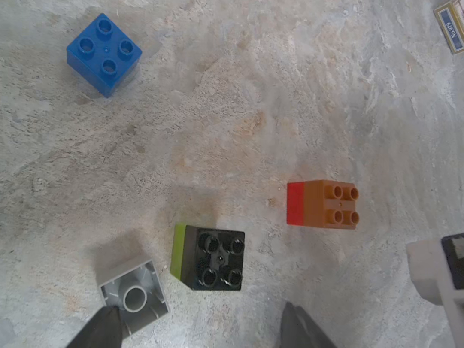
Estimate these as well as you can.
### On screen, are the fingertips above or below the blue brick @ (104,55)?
Below.

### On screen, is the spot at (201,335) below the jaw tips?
Yes.

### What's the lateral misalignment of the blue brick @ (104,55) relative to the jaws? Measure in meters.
0.057 meters to the left.

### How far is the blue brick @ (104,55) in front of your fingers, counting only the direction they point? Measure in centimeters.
11.0 centimeters.

